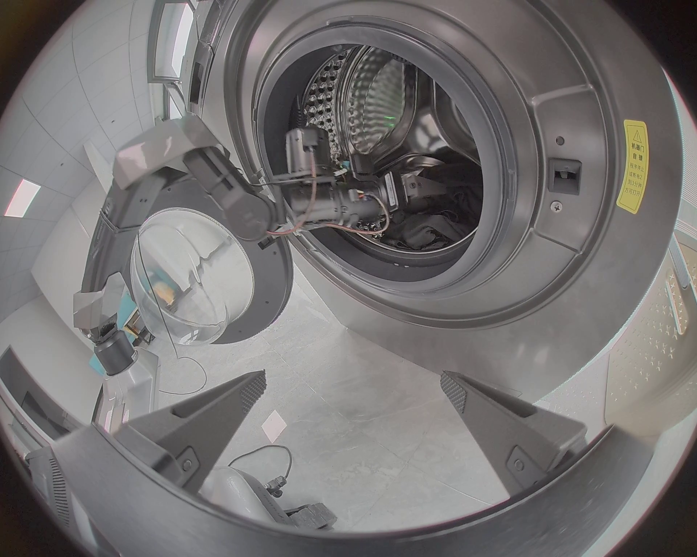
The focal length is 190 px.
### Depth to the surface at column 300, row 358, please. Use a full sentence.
Relative to the camera, the surface at column 300, row 358 sits at a depth of 0.646 meters.

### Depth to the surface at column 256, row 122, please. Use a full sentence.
Relative to the camera, the surface at column 256, row 122 sits at a depth of 0.193 meters.

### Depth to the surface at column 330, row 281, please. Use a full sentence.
Relative to the camera, the surface at column 330, row 281 sits at a depth of 0.416 meters.

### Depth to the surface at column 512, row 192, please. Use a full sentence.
Relative to the camera, the surface at column 512, row 192 sits at a depth of 0.095 meters.

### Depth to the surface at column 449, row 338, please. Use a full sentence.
Relative to the camera, the surface at column 449, row 338 sits at a depth of 0.267 meters.

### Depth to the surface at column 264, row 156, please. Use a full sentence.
Relative to the camera, the surface at column 264, row 156 sits at a depth of 0.234 meters.

